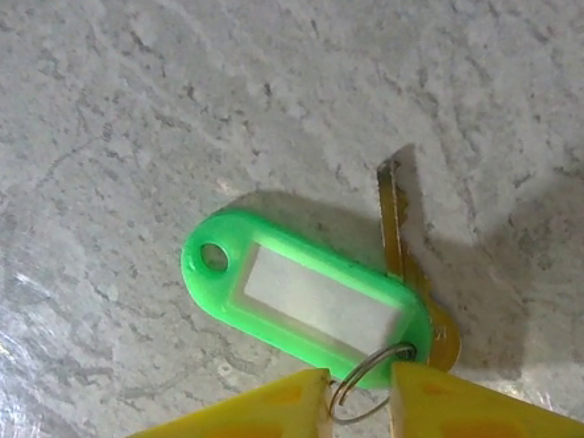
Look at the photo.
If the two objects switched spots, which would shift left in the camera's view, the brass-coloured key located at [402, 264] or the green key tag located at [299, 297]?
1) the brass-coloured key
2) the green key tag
1) the brass-coloured key
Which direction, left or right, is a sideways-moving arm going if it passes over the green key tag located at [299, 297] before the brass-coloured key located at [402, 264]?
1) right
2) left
1) right
